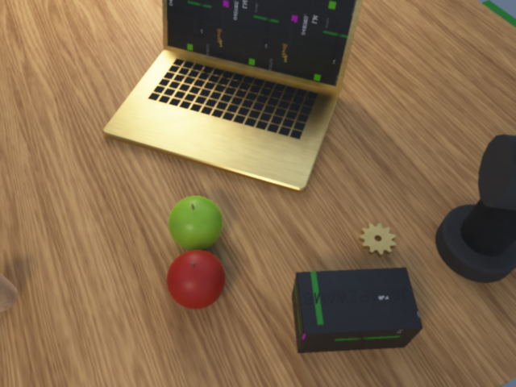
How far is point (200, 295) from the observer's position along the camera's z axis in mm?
498

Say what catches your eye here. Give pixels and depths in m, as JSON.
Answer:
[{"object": "laptop", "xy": [243, 86], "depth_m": 0.756}, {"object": "box", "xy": [354, 310], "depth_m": 0.471}]

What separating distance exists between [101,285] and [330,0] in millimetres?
524

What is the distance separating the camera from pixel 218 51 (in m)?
0.78

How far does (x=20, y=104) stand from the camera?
2.430 feet

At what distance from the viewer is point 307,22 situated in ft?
2.31

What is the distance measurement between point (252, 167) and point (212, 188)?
0.07 m

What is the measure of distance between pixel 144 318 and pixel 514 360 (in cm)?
43.4

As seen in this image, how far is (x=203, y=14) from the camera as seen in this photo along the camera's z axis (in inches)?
29.57

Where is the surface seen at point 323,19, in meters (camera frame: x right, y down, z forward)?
(0.103, -0.272, 0.694)

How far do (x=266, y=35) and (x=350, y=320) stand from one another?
0.49 metres

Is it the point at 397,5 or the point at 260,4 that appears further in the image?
the point at 397,5

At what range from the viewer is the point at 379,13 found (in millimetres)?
913

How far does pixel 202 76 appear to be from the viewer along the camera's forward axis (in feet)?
2.52

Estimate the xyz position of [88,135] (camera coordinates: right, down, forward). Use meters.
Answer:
(-0.269, -0.093, 0.703)

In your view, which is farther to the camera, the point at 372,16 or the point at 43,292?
the point at 372,16

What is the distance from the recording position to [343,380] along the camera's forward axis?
1.625ft

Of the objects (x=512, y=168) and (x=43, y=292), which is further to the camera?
(x=43, y=292)
